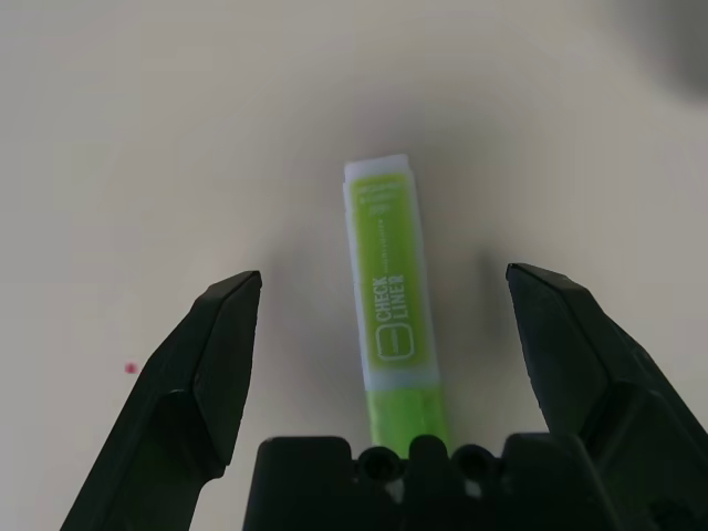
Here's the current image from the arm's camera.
depth of pixel (635, 86)
Answer:
5.7 inches
Between the lime-green highlighter near (393, 321) and pixel (374, 106), what's the distance?
Answer:
3.2 inches
What's the depth of pixel (388, 478) in this frame?
Answer:
2.4 inches
How much depth separates the lime-green highlighter near (393, 321) from pixel (34, 409)?
Answer:
1.7 inches
Depth estimate for pixel (633, 229), please.
Answer:
5.7 inches
Compute the depth difference, pixel (374, 106) minus pixel (583, 424).
Answer:
3.2 inches
